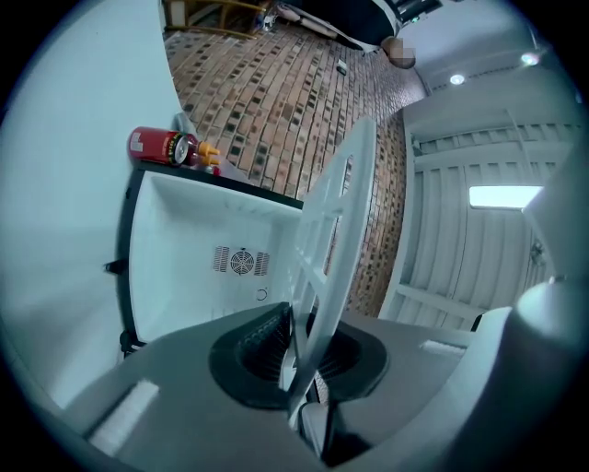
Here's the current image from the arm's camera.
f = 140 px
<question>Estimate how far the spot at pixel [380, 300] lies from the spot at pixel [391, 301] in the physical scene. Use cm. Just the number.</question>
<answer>31.9</answer>
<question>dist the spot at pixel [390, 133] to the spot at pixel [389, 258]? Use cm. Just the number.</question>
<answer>125.1</answer>
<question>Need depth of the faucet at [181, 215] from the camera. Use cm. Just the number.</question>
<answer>Not in this picture.</answer>
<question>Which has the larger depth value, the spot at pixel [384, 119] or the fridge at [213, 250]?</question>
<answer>spot at pixel [384, 119]</answer>
